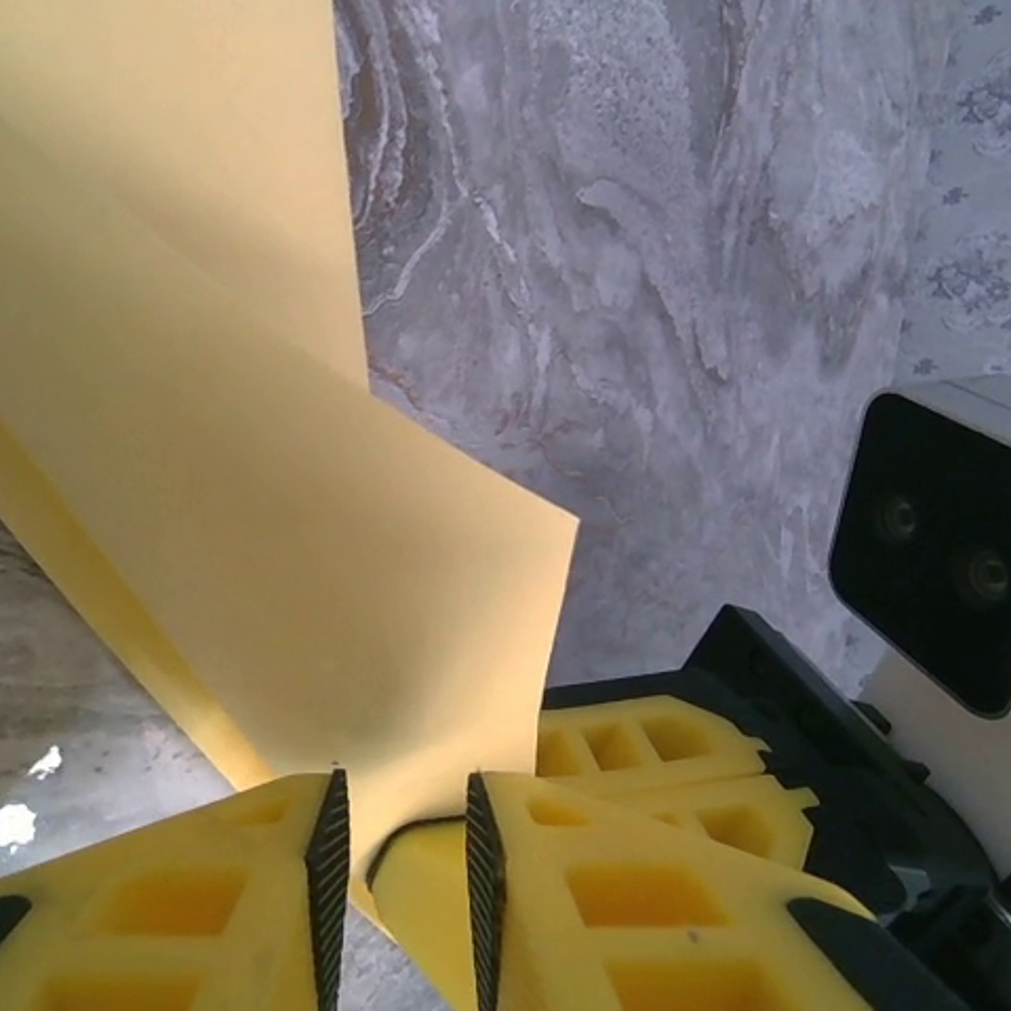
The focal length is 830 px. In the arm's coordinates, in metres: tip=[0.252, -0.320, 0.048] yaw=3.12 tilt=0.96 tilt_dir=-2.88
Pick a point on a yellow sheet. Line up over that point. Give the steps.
Yellow sheet: at (140, 380)
Where the gripper would land: (258, 754)
Error right in the picture ≈ -0.017 m
Error up in the picture ≈ 0.049 m
Picture right, in the arm's axes = (cos(yaw), sin(yaw)) = (cos(3.12), sin(3.12)) = (-1.000, 0.022)
Picture up, in the arm's axes = (-sin(yaw), cos(yaw)) = (-0.022, -1.000)
Move = error right * picture right + error up * picture up = -0.017 * (-1.000, 0.022) + 0.049 * (-0.022, -1.000) = (0.016, -0.049) m
Target = tip + move = (0.252, -0.320) + (0.016, -0.049) = (0.268, -0.369) m
Distance to move = sqrt(0.016^2 + (-0.049)^2) = 0.052 m
Lined up to begin with (within 0.02 m)? 0.052 >= 0.02, so no
